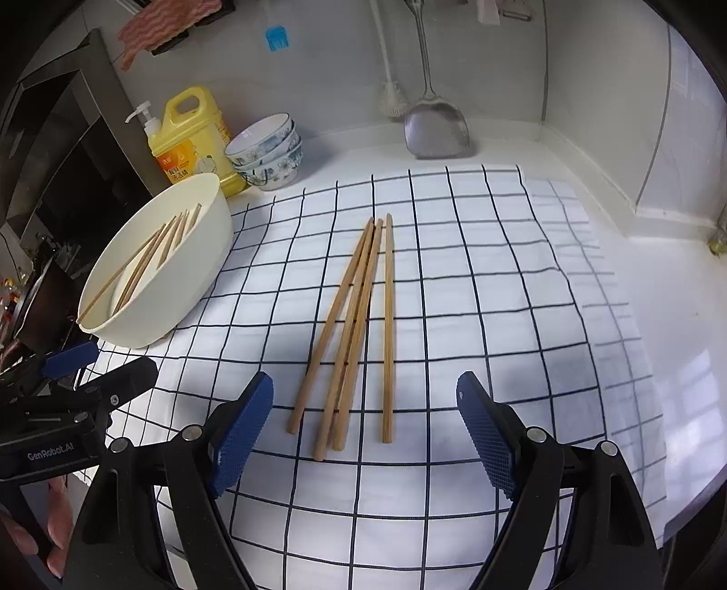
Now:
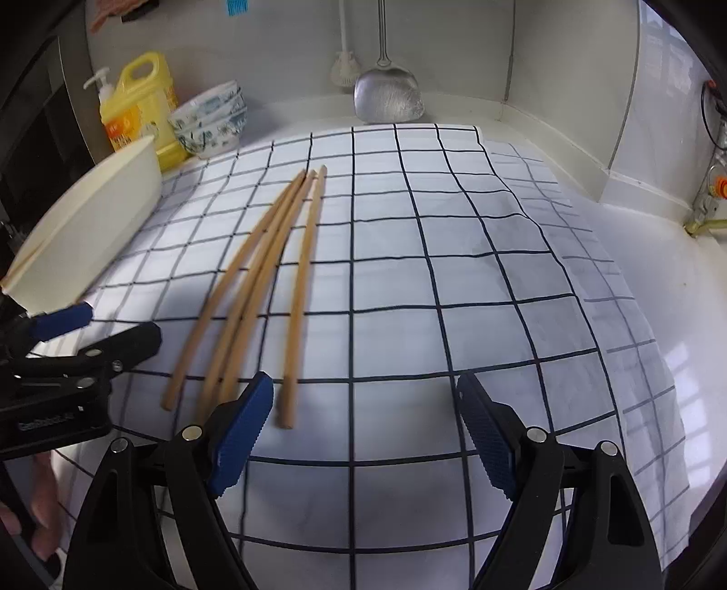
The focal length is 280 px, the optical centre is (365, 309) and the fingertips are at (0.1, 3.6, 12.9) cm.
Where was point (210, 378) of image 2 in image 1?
[327, 410]
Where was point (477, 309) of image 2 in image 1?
[513, 358]
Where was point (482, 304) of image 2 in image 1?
[517, 353]
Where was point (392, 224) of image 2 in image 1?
[453, 281]
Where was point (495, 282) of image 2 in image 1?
[528, 334]
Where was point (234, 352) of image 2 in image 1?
[343, 390]
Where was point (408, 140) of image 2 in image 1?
[460, 185]
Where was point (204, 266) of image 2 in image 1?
[302, 315]
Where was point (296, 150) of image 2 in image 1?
[360, 193]
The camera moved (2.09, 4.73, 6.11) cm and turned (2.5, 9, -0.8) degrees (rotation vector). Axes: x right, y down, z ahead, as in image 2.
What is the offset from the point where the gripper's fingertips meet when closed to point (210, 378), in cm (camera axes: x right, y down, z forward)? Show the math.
In image 1: (327, 410)
Lens distortion: too large to triangulate
Depth by eye: about 12.6 cm
Right of the camera: about -8.0 cm
Down from the camera: about 3.5 cm
Offset = (right, down, depth) - fingertips = (-8.0, 3.5, 12.6) - (0.1, 3.6, 12.9) = (-8.1, -0.1, -0.3) cm
Between the fingers? no
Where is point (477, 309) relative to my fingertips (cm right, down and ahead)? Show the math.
In image 1: (513, 358)
Lens distortion: too large to triangulate
Depth by eye: about 14.6 cm
Right of the camera: about 6.2 cm
Down from the camera: about 0.0 cm
Offset = (right, down, depth) - fingertips = (6.2, 0.0, 14.6) - (0.1, 3.6, 12.9) = (6.1, -3.6, 1.7) cm
Between the fingers? no
